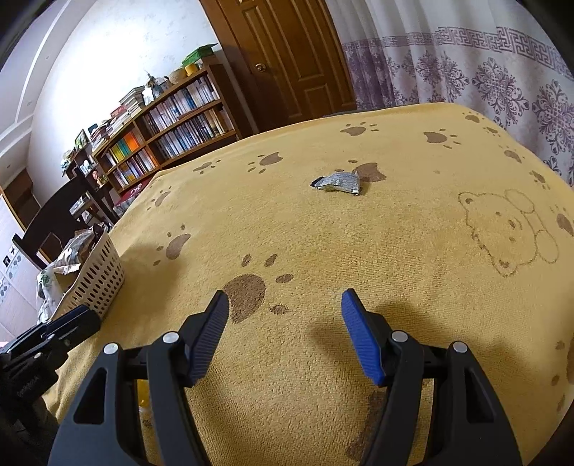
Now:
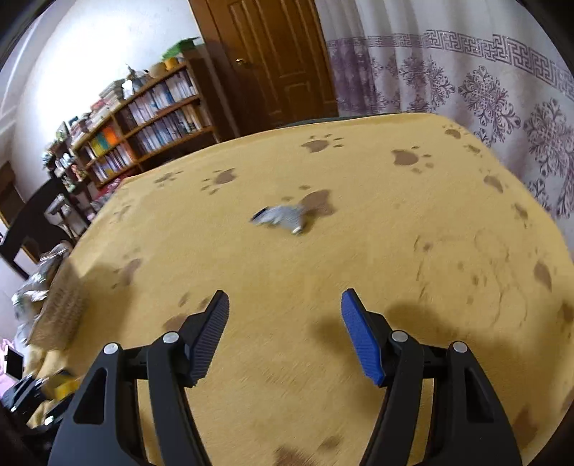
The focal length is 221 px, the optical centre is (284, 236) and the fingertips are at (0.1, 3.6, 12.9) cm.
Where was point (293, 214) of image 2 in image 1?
[350, 178]
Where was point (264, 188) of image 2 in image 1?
[313, 164]
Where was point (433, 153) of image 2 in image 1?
[459, 134]
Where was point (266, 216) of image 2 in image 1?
[325, 181]
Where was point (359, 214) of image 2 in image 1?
[407, 179]
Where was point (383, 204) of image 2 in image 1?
[425, 171]
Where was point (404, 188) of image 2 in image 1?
[440, 160]
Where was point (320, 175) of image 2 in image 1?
[364, 152]
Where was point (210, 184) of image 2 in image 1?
[256, 166]
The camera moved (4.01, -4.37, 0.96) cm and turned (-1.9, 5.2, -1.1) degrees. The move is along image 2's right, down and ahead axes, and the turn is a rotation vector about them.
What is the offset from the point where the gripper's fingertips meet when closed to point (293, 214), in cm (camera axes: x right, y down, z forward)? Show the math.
Same point in image 1: (350, 178)
Lens distortion: too large to triangulate
Estimated depth ≈ 20.4 cm
Right of the camera = (x − centre x) × depth ÷ focal length = (293 − 284) × 20.4 ÷ 221 = 0.8 cm
Down from the camera = (y − centre y) × depth ÷ focal length = (214 − 236) × 20.4 ÷ 221 = -2.0 cm
Offset = (right, down, depth) − fingertips = (0.8, -2.0, 20.4) − (0.1, 3.6, 12.9) = (0.7, -5.6, 7.5) cm
Would closing now pinch that exact spot? no
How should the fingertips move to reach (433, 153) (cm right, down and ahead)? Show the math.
Same point in image 1: (459, 134)
Lens distortion: too large to triangulate
Estimated depth ≈ 23.3 cm
Right of the camera ≈ 20.1 cm
Down from the camera ≈ -11.2 cm
Offset = (right, down, depth) − fingertips = (20.1, -11.2, 23.3) − (0.1, 3.6, 12.9) = (20.0, -14.8, 10.4) cm
Would closing now pinch that exact spot? no
